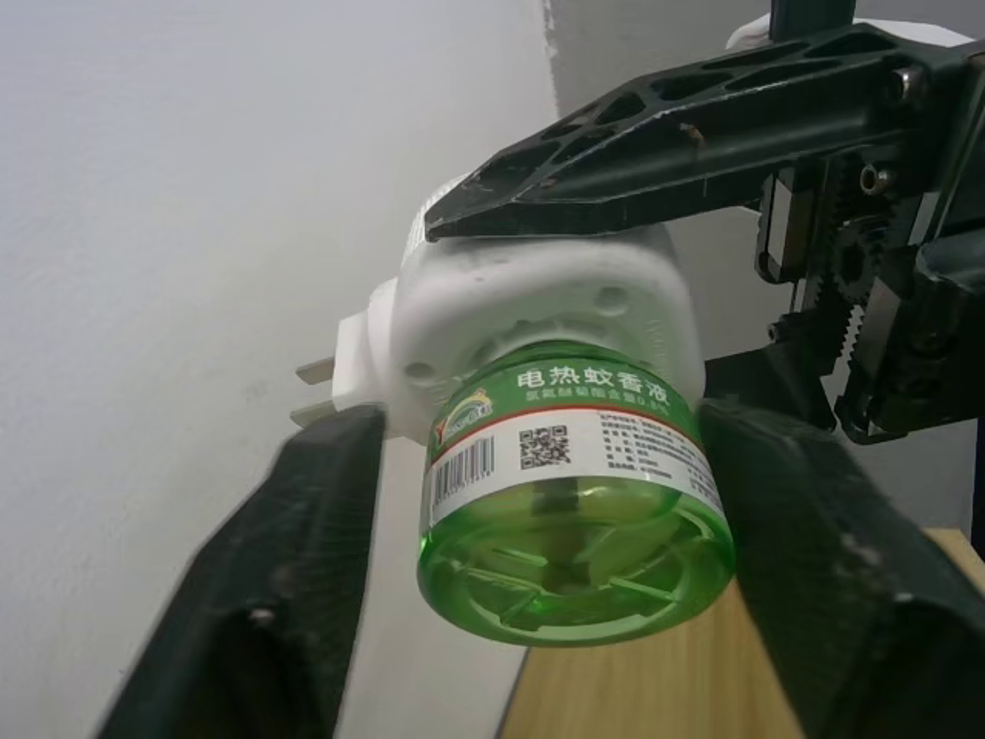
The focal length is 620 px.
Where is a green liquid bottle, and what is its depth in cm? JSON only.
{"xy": [576, 530], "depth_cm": 7.3}
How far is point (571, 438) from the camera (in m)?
0.073
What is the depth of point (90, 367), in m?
0.151
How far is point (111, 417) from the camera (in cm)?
15.5
